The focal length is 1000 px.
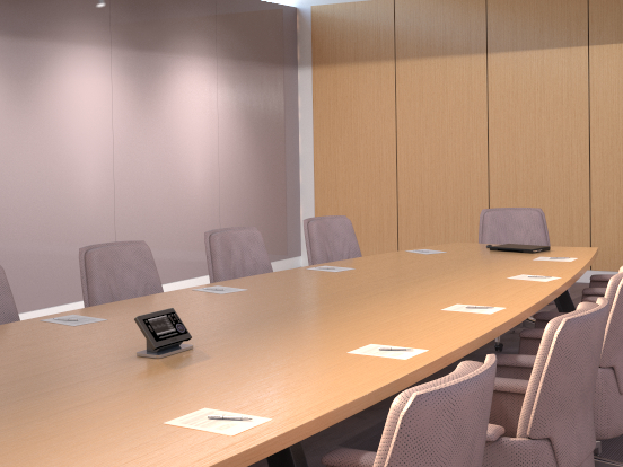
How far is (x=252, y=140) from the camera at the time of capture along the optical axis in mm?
10887

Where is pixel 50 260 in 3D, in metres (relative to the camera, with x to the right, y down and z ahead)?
(-2.17, 0.21, 8.49)

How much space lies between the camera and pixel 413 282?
16.7ft

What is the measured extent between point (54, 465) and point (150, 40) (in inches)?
296

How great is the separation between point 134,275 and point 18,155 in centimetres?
321

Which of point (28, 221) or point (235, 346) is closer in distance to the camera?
point (235, 346)

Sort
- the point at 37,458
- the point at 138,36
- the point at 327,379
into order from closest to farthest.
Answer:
the point at 37,458, the point at 327,379, the point at 138,36

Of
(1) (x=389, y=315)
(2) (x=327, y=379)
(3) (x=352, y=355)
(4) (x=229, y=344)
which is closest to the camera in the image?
(2) (x=327, y=379)

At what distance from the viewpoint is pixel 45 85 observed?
329 inches

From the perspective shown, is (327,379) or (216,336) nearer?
(327,379)

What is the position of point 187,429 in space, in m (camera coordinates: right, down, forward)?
(-0.31, 0.49, 2.60)

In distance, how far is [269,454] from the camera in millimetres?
2492

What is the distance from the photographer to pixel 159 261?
31.7ft

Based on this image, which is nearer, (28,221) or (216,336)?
(216,336)

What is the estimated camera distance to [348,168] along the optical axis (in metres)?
11.4

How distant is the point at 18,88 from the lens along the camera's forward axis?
8.12 meters

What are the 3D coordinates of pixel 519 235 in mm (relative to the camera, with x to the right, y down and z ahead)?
(1540, 12, 7356)

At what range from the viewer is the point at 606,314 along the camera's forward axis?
3.11 meters

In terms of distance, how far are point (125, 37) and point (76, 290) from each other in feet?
7.64

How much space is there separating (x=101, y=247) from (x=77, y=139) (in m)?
3.64

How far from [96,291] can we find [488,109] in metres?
6.24

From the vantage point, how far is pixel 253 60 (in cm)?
1085

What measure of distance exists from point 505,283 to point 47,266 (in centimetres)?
471
